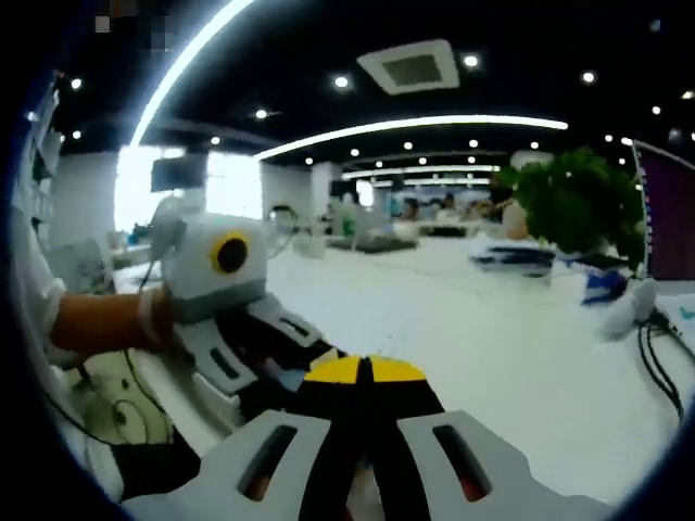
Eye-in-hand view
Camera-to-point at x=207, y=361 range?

The camera is 9.3 cm from the point at x=207, y=361.

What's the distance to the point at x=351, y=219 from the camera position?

119.8 cm, roughly.

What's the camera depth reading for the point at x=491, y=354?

The depth is 19.5 cm.

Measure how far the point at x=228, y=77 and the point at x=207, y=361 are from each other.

Straight line: 392.7 cm.

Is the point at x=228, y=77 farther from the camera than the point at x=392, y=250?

yes

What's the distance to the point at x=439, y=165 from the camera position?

It's about 520.6 cm away.

